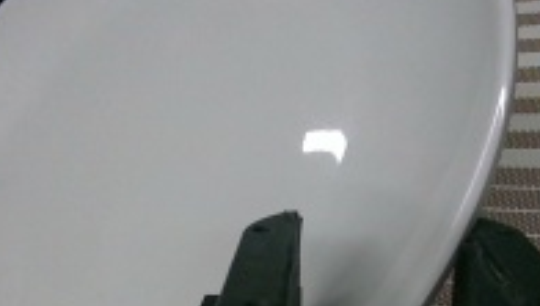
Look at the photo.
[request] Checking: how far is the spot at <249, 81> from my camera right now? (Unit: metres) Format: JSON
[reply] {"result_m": 0.168}
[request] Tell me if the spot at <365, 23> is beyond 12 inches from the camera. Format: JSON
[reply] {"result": false}
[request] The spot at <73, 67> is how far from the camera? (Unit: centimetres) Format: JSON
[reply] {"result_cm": 20.4}
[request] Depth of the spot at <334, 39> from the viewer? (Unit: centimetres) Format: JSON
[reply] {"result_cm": 15.0}
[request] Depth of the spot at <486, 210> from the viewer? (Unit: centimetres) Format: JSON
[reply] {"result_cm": 25.8}
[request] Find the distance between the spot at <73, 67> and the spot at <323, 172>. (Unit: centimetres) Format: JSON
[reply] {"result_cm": 11.0}
